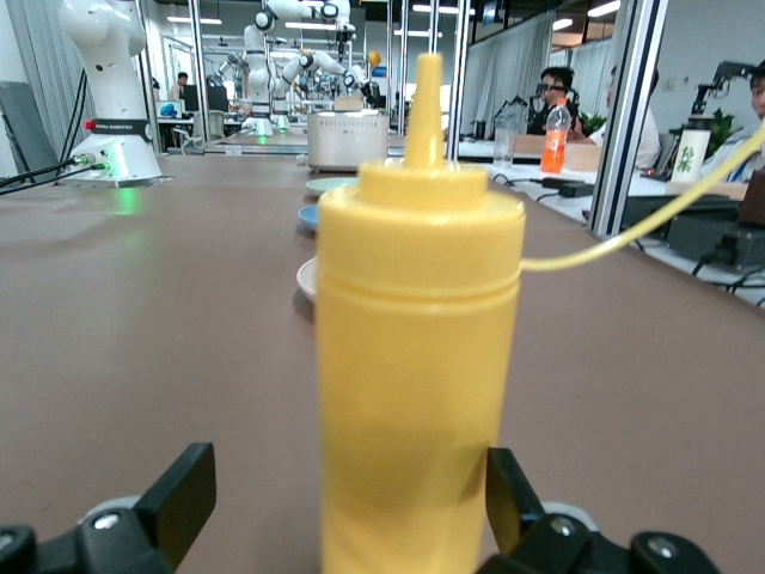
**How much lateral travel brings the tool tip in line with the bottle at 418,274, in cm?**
1.8 cm to the right, more or less.

